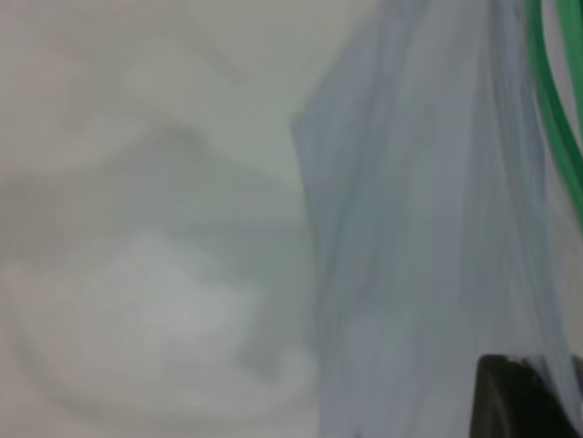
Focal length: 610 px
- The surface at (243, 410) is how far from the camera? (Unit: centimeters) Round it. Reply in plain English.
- Its depth is about 32 centimetres.
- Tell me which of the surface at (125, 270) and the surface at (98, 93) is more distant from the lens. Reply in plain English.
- The surface at (98, 93) is the farther one.
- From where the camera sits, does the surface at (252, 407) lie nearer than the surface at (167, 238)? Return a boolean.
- true
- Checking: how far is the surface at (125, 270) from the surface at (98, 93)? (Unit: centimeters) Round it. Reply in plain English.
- I'd say 15 centimetres.
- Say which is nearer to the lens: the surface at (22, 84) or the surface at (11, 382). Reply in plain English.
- The closer one is the surface at (11, 382).
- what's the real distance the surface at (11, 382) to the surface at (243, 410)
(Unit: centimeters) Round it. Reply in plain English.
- It's about 14 centimetres.
